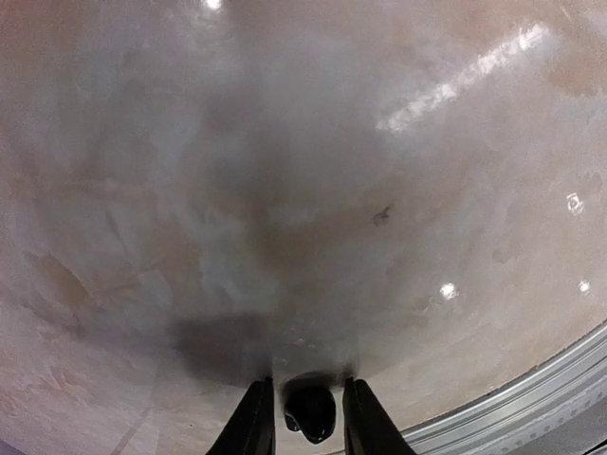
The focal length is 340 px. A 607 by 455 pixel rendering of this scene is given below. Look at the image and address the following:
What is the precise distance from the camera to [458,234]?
67mm

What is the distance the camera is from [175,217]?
63 millimetres

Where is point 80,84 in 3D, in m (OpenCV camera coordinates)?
(-0.040, -0.025, 0.046)

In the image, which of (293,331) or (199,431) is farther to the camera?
(199,431)

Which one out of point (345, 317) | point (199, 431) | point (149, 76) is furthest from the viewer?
point (199, 431)

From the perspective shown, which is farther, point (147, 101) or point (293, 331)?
point (293, 331)

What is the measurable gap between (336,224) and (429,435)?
0.451 feet

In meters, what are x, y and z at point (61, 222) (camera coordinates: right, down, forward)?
(-0.055, -0.001, 0.062)

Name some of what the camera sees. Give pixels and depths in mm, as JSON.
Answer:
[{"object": "black earbud", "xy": [311, 417], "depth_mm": 91}]

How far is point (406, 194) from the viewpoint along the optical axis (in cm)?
6.1

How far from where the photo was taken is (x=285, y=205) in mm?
62

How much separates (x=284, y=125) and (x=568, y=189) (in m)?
0.066

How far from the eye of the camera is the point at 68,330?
0.083 metres

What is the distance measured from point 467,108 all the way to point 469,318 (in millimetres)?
59

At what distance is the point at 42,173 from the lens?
0.181 ft

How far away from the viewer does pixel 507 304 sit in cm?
8.2

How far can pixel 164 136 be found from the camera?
0.053 metres

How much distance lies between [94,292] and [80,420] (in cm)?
11.9
